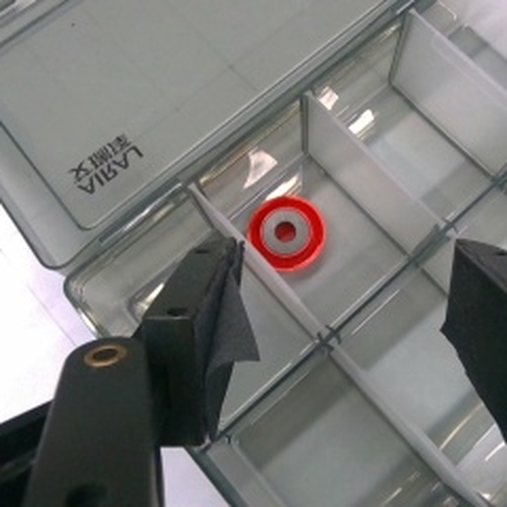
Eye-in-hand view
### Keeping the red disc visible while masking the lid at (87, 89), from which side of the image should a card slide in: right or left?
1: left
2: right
1

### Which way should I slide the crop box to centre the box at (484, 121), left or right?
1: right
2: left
1

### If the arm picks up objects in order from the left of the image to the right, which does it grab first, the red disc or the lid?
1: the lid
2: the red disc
1

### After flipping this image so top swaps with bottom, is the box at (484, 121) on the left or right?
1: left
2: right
2

